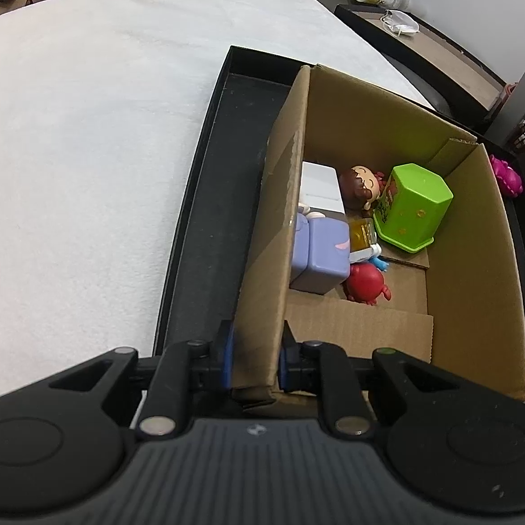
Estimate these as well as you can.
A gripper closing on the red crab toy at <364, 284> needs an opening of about 2.8 cm.
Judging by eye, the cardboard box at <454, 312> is 20.6 cm from the camera.
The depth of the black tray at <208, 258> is 22.2 cm.
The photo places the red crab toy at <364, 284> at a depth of 21.4 cm.
